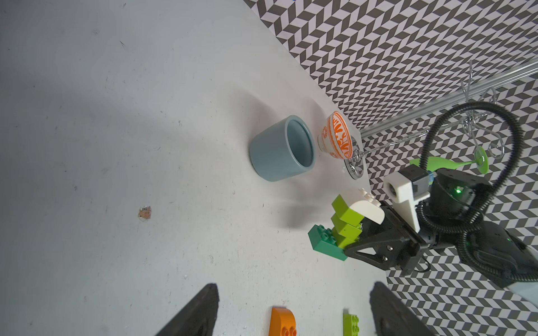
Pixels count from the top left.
Prompt: Scanning the camera image from right to left, does the lime brick at pixel x=352, y=217 show up earlier than the gripper?
Response: yes

Prompt: If this image were a map with north pointing up, which of the grey-blue cup at pixel x=282, y=147 or the lime brick at pixel x=352, y=217 would lie further north?
Response: the grey-blue cup

